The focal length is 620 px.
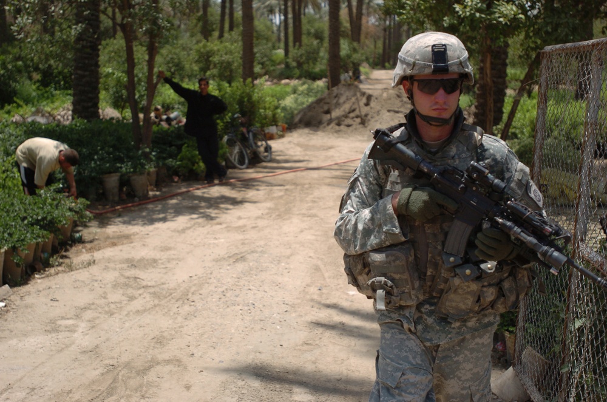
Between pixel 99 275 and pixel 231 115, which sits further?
pixel 231 115

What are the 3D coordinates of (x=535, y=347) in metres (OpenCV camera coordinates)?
(1.41, 0.89, 3.78)

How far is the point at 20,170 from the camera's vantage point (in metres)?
7.62

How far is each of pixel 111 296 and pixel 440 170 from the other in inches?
165

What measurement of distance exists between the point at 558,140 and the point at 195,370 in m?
2.87

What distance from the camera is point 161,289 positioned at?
6.00m

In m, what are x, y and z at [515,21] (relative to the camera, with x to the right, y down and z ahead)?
(2.61, -2.21, 7.64)

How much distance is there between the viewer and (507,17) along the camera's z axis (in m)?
7.42

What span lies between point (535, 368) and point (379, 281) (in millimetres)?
1678

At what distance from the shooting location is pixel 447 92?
8.29ft

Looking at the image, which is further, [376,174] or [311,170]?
[311,170]

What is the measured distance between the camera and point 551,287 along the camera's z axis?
12.2 feet

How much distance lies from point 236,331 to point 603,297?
113 inches

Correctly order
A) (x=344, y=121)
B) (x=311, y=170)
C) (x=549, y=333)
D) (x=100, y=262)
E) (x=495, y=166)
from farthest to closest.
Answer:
1. (x=344, y=121)
2. (x=311, y=170)
3. (x=100, y=262)
4. (x=549, y=333)
5. (x=495, y=166)

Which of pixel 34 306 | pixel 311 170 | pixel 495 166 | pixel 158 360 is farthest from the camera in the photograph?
pixel 311 170

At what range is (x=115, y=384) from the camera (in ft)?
13.8

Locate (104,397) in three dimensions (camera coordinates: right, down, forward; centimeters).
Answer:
(-130, 128, 405)

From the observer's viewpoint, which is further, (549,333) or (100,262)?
(100,262)

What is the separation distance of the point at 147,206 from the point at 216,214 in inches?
43.8

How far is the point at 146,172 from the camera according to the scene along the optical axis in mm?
9555

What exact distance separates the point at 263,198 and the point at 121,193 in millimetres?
2145

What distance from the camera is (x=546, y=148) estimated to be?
383 cm

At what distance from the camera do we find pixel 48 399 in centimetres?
403
